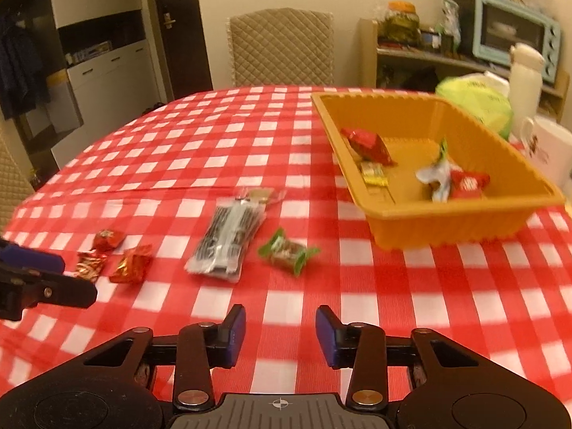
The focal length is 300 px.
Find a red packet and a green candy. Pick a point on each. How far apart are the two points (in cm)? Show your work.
Red packet: at (469, 184), depth ≈ 25.5 cm
Green candy: at (288, 254), depth ≈ 23.4 cm
Difference across the image ≈ 19.8 cm
Depth difference = 25.5 - 23.4 = 2.1 cm
Total distance = √(difference across the image² + depth difference²) = √(19.8² + 2.1²) = 19.9 cm
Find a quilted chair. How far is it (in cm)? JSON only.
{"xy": [281, 45], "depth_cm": 102.4}
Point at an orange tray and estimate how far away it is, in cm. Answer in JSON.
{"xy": [455, 224], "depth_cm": 21.2}
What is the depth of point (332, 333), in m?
0.098
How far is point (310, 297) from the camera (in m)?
0.217
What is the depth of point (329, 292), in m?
0.220
